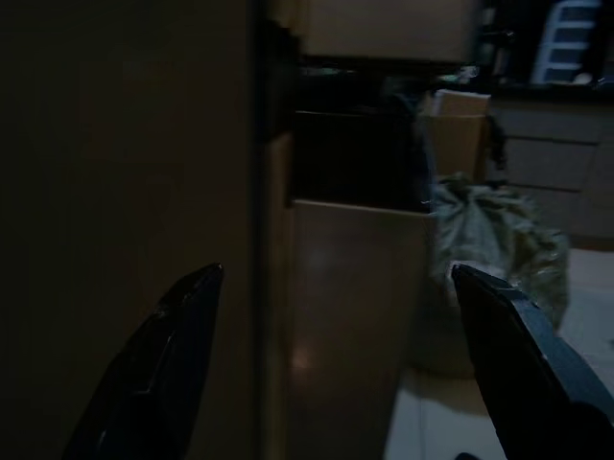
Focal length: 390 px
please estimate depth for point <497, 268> 109.6cm
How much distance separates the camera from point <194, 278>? 9.7cm
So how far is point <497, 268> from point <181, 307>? 116.1cm
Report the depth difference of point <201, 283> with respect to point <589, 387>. 3.1cm
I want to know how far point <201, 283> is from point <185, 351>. 1.9cm
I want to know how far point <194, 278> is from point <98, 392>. 3.4cm
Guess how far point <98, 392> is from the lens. 6.8cm
